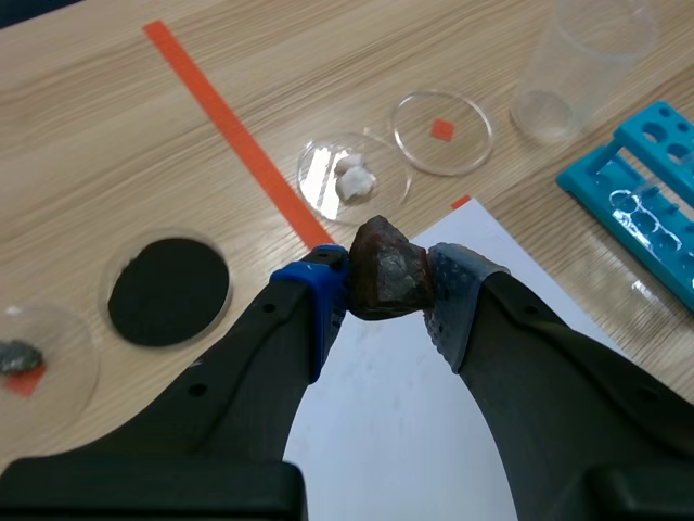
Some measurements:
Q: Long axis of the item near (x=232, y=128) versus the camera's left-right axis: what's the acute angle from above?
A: 54°.
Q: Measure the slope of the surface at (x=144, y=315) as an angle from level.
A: 2°.
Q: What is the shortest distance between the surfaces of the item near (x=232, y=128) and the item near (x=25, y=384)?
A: 188 millimeters.
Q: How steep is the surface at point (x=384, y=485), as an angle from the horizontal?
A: 0°.
